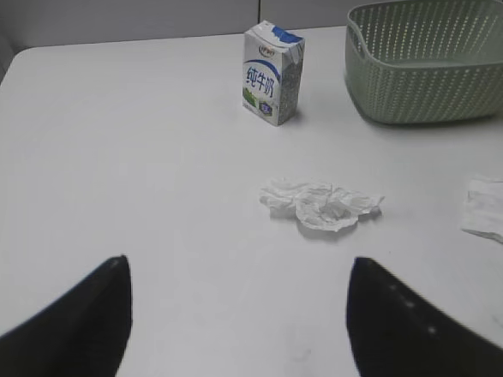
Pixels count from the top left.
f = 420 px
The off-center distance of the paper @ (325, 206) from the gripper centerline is 0.090 meters to the right.
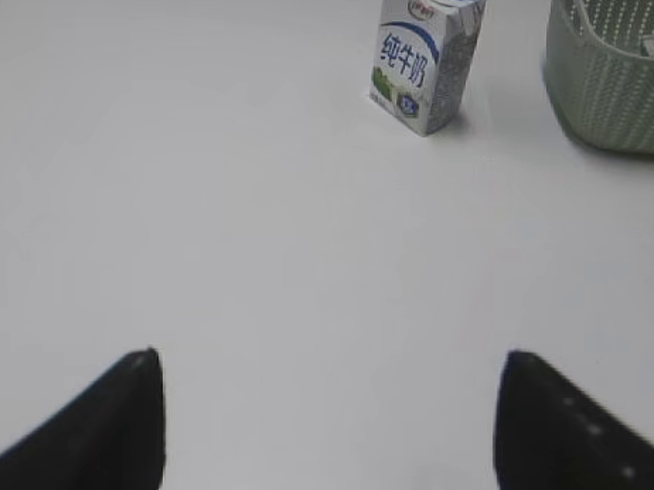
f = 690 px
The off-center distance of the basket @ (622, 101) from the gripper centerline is 0.202 meters to the right.
